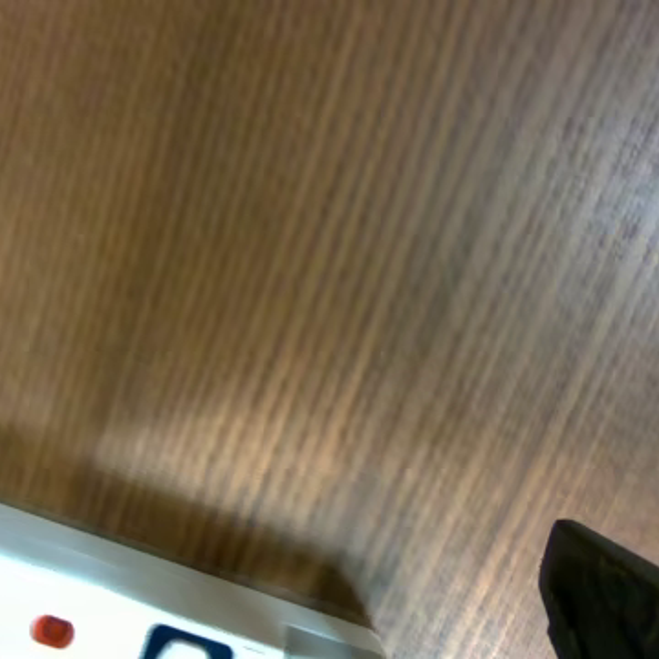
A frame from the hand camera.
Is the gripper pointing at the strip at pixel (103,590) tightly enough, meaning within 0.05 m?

yes

